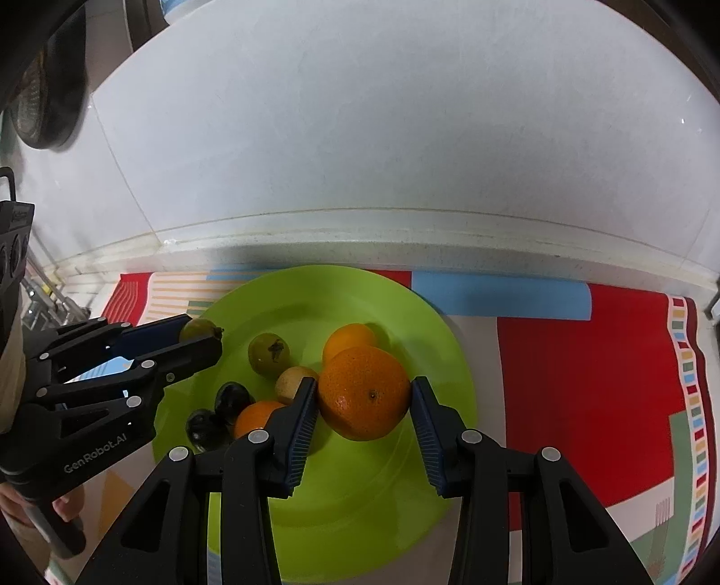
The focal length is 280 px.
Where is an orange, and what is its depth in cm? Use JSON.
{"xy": [363, 386], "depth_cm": 10.3}
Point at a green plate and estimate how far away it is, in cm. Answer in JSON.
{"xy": [363, 502], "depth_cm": 12.0}
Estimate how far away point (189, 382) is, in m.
0.169
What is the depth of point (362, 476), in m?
0.132
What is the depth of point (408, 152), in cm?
15.2
